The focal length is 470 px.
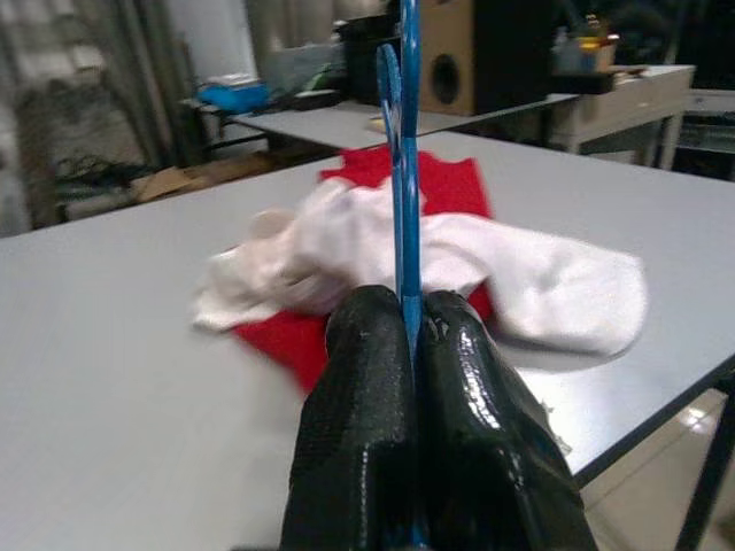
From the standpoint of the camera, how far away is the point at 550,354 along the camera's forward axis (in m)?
0.313

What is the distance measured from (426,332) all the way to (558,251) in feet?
1.165

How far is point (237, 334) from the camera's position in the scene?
1.184 ft

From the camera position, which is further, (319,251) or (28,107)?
(28,107)

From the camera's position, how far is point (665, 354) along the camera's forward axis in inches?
12.13

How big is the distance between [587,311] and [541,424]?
311mm

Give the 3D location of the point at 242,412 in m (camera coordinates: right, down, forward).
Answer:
(-0.081, 0.085, 0.293)

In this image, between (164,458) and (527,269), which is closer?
(164,458)

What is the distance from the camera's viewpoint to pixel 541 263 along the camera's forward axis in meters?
0.370

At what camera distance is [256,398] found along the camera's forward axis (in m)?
0.303

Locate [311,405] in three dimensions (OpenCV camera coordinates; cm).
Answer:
(-0.9, 1.9, 6.7)

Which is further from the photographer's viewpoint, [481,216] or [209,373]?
[481,216]

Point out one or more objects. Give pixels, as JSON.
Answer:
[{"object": "blue hanger", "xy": [404, 171]}]

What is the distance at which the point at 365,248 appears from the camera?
12.38 inches

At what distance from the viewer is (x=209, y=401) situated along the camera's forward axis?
0.993ft

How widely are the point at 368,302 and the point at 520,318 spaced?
0.263 metres

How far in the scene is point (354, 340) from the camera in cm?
7.2

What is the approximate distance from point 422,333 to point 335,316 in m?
0.017
